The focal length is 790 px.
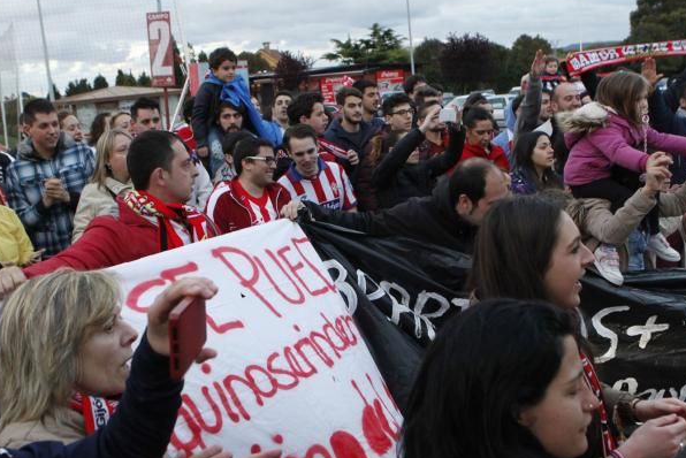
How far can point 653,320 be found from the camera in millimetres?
4069

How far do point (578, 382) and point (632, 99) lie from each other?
370cm

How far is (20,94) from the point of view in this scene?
639 inches

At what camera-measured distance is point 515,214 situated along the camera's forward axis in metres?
2.49

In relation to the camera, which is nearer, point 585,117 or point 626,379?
point 626,379

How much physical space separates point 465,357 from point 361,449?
134 cm

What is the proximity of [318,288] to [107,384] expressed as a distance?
4.27 ft

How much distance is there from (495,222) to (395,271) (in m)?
1.37

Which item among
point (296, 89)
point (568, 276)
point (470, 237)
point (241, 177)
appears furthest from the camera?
point (296, 89)

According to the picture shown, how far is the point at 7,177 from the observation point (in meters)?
5.41

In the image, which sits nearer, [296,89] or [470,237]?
[470,237]

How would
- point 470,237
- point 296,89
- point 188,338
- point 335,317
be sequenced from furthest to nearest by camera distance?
point 296,89, point 470,237, point 335,317, point 188,338

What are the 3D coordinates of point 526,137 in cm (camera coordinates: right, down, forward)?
(134, -67, 576)

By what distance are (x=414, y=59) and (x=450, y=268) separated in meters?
45.9

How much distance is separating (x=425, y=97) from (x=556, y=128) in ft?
8.32

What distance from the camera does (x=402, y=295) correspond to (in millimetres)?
3836

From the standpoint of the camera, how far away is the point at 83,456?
1715mm

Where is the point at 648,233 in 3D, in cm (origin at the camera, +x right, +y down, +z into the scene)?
(191, 2, 498)

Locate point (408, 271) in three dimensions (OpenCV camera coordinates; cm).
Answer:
(32, 21, 386)

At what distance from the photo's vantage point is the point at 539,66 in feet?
23.3

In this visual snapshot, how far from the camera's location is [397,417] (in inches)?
119

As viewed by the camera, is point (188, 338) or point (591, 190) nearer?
point (188, 338)

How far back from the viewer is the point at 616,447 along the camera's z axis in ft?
7.88
